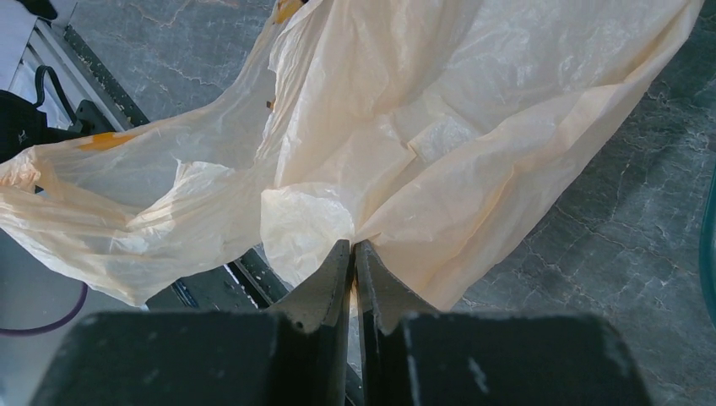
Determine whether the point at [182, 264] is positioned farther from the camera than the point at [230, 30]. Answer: No.
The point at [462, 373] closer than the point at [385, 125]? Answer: Yes.
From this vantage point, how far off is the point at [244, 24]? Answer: 36.2 cm.
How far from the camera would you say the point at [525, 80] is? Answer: 21.4 cm.
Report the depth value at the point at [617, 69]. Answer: 19.3 cm.
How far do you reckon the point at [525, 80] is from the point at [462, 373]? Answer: 22.3 cm.
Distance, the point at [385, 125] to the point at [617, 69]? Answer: 12.8 cm.
